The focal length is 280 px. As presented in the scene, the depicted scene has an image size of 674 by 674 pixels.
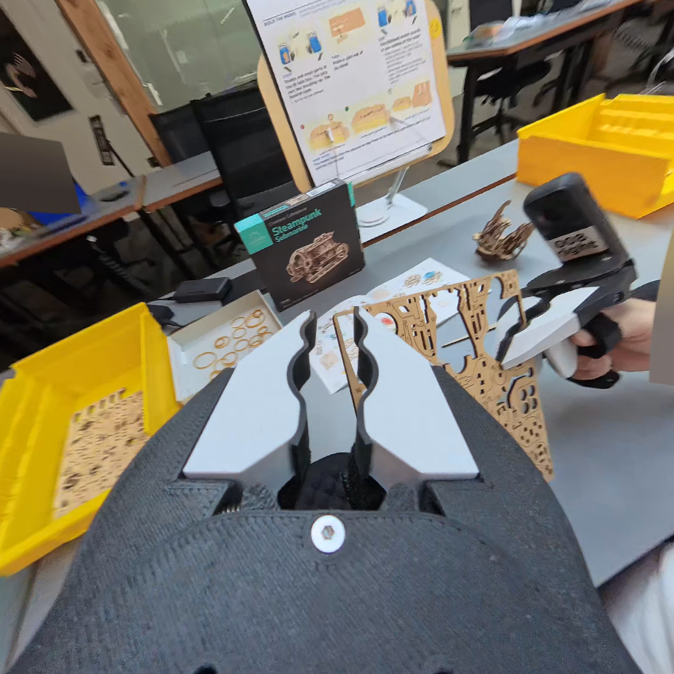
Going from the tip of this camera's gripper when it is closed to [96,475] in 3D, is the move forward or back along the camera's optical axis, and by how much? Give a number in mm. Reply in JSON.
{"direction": "forward", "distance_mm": 232}

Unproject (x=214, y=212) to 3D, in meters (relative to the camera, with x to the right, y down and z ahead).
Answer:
(-0.768, -0.782, 1.776)

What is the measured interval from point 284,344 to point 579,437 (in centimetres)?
35.0

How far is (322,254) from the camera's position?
51.0 centimetres

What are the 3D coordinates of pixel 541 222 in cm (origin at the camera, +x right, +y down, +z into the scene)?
(19.5, -10.9, 26.9)

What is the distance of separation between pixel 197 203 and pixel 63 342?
1415 millimetres

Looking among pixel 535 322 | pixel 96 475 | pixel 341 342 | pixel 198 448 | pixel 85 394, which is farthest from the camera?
pixel 85 394

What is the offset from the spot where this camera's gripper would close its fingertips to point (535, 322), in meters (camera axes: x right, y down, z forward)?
(0.158, 0.003, 0.072)

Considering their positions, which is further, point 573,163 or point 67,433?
point 573,163

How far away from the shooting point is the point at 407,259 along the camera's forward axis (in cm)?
56.6

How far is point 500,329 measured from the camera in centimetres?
24.7

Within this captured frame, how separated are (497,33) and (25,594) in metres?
3.193

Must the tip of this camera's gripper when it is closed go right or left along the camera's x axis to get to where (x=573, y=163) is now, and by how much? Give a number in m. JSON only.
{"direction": "right", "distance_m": 0.445}

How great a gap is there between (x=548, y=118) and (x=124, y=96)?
8.510ft

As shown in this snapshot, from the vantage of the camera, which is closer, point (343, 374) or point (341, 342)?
point (341, 342)

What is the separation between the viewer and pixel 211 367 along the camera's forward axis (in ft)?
1.599

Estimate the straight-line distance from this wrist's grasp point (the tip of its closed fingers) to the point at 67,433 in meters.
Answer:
0.550

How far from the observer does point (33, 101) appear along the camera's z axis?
9.850 ft

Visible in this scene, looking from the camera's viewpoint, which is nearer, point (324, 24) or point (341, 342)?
point (341, 342)

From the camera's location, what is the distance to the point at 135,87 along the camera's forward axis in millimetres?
1934

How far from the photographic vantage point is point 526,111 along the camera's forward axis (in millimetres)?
3037

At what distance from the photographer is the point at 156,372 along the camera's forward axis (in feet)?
1.304

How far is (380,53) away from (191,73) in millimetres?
4000

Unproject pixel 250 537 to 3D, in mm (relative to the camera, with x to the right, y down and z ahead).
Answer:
(-15, 35, 50)

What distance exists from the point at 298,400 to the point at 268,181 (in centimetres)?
153.2

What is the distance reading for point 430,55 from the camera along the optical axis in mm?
506

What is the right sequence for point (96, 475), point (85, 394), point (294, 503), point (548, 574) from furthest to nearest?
point (85, 394), point (96, 475), point (294, 503), point (548, 574)
